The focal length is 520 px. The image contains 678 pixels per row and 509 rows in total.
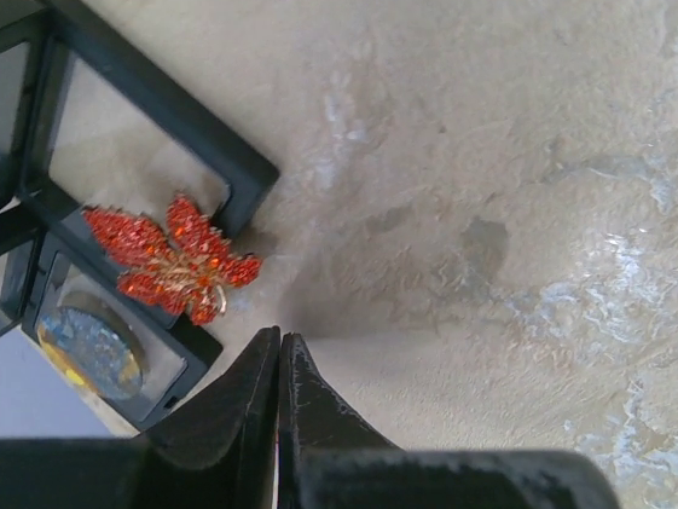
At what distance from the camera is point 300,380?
0.103 metres

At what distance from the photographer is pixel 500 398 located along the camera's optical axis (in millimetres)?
138

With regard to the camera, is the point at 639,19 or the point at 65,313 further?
the point at 65,313

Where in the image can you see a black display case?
(150, 144)

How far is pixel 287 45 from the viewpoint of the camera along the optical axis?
0.110 meters

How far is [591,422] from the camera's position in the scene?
5.15 inches

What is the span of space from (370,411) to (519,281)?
0.221 feet

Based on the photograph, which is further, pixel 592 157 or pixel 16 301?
pixel 16 301

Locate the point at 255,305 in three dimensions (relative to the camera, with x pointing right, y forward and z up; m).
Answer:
(-0.025, 0.156, -0.015)

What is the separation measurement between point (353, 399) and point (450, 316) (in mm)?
48

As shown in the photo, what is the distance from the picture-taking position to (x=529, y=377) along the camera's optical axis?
0.429ft

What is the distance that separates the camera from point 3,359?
23.4 cm

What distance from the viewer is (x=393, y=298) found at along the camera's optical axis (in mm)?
135

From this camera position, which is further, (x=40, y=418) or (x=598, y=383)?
(x=40, y=418)

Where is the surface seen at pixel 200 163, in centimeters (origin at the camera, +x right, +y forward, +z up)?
(-3.6, 13.2, 2.3)

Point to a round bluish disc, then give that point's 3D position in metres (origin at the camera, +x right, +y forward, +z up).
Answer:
[90, 342], at (-0.088, 0.179, -0.031)

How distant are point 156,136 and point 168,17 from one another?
1.17 inches

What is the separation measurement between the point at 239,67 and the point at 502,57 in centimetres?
5.6

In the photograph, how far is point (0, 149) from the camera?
0.143m

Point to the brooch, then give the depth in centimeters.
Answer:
(172, 259), 14.4 centimeters
